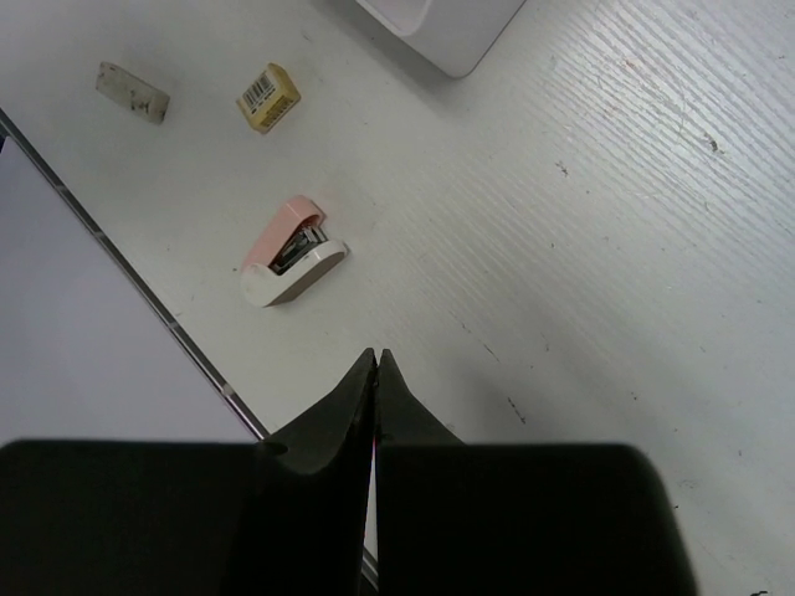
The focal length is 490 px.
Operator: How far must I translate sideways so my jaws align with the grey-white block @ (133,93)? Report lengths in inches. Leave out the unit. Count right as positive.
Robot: -6.7
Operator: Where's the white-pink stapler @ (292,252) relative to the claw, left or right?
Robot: left
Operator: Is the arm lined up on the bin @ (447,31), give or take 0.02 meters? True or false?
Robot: False.
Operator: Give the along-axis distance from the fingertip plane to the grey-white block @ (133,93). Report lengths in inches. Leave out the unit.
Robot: 8.9
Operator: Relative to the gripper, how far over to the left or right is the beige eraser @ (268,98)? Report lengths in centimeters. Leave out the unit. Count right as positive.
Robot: -6.8
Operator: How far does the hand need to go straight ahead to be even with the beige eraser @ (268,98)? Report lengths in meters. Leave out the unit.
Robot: 0.183
